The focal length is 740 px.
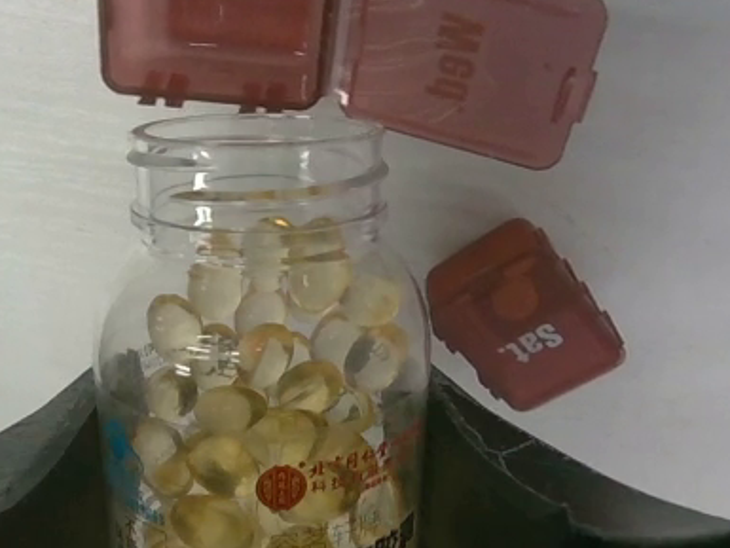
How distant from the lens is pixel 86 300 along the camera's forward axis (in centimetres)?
17.6

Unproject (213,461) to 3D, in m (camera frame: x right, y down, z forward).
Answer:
(-0.019, 0.024, 0.091)

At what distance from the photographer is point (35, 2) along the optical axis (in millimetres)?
135

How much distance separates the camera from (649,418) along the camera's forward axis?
0.208 metres

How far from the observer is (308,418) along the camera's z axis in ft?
0.300

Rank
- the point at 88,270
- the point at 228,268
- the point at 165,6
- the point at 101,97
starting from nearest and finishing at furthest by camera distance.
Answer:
the point at 228,268 → the point at 165,6 → the point at 101,97 → the point at 88,270

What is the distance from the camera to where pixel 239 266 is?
8.9 centimetres

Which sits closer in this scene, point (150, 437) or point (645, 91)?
point (150, 437)

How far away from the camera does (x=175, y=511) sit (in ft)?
0.308

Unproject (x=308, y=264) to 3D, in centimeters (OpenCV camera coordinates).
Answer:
(-0.7, -0.1, 9.1)

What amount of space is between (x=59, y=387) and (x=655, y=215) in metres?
0.153

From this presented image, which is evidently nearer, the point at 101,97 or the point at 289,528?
the point at 289,528

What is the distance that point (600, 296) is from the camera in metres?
0.183

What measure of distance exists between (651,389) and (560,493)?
131 mm

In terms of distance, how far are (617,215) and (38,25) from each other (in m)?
0.128

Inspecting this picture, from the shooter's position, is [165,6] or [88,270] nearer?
[165,6]

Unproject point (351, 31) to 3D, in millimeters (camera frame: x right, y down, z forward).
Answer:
(-2, -39, 119)

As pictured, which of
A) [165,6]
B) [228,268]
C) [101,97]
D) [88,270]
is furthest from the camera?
[88,270]

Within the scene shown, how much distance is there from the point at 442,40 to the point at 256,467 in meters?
0.070

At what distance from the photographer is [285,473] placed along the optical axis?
9.2 cm

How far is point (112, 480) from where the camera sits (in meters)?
0.104

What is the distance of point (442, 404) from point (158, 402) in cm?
4.4

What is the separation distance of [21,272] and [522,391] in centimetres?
11.9
